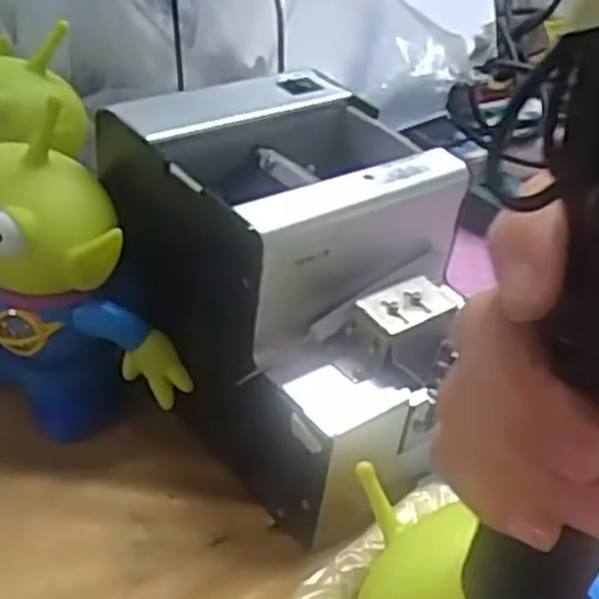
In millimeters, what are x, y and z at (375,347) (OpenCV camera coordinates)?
(33, 22, 369)

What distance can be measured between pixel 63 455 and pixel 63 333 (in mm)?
63

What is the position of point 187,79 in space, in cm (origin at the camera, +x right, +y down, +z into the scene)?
(-7.6, -14.9, 59.7)

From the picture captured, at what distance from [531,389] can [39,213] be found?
10.83 inches

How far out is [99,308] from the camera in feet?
1.329

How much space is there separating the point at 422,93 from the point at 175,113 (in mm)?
145

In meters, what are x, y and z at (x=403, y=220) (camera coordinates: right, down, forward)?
(0.048, -0.036, 0.389)

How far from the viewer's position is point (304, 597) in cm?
30.7

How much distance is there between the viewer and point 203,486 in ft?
1.340

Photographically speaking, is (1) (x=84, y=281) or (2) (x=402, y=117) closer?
(1) (x=84, y=281)

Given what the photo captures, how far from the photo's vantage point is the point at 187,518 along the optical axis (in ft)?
1.287

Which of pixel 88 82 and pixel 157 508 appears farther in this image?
pixel 88 82

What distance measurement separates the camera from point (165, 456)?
42.0 cm

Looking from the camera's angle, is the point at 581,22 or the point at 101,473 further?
the point at 101,473

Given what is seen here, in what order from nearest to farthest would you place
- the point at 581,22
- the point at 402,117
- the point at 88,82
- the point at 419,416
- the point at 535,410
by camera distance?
the point at 581,22, the point at 535,410, the point at 419,416, the point at 402,117, the point at 88,82

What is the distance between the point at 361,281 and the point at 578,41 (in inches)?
9.72

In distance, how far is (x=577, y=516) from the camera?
0.175 metres

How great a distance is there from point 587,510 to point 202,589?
0.749ft

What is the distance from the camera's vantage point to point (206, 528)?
38.8cm

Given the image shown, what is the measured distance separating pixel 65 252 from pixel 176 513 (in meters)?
0.131

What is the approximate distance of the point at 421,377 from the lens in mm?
377

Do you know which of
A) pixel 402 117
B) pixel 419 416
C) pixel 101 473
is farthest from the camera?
pixel 402 117

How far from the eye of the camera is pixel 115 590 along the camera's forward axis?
14.19 inches
